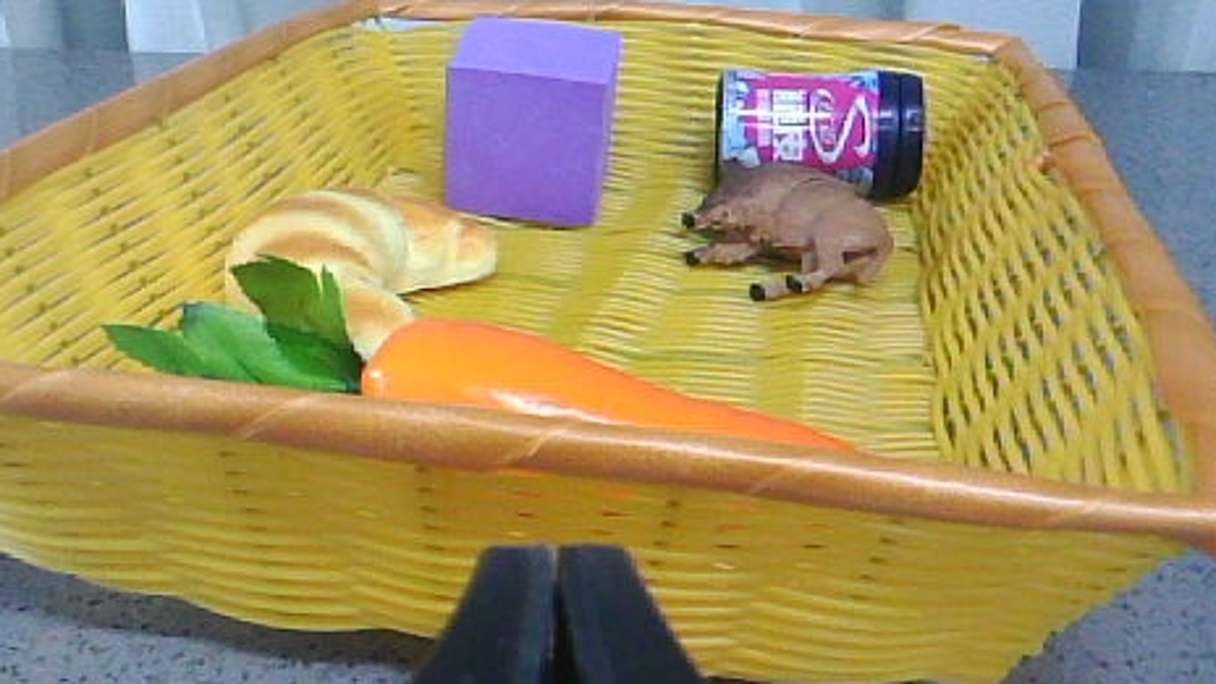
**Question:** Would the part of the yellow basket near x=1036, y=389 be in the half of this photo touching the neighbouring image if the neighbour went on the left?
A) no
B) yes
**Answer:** A

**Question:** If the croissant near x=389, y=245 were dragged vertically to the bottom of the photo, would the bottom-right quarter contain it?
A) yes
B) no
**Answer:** B

